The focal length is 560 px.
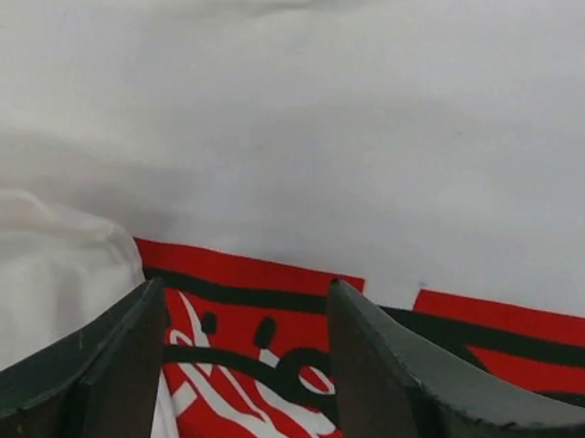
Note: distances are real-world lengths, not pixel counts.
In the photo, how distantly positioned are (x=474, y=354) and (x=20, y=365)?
0.162m

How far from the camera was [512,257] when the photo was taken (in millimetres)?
194

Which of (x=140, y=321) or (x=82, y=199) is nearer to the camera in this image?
(x=140, y=321)

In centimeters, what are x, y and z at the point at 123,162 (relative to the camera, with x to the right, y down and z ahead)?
(-5.8, -1.9, 18.5)

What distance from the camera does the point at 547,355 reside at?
203mm

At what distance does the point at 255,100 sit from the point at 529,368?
0.446 feet

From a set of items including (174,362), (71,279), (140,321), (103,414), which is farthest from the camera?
(174,362)

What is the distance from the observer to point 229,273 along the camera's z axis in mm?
195

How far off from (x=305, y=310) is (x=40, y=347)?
90mm

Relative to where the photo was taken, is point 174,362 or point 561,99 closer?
point 561,99

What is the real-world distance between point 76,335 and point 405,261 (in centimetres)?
12.3

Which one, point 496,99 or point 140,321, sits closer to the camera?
point 140,321

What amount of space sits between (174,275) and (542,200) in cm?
12.7

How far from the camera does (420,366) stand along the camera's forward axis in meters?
0.088

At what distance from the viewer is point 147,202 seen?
189 mm

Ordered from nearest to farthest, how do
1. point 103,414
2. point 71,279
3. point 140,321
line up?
point 103,414
point 140,321
point 71,279

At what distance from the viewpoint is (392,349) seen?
0.096 m

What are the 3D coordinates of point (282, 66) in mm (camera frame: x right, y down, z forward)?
(-3, -49, 178)

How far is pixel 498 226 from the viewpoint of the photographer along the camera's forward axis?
191 mm

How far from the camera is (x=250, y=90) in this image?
18.0 cm

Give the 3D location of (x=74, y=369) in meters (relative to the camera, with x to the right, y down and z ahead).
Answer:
(-0.034, 0.023, 0.083)

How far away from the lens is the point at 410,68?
0.179m

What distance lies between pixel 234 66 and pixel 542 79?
97 mm
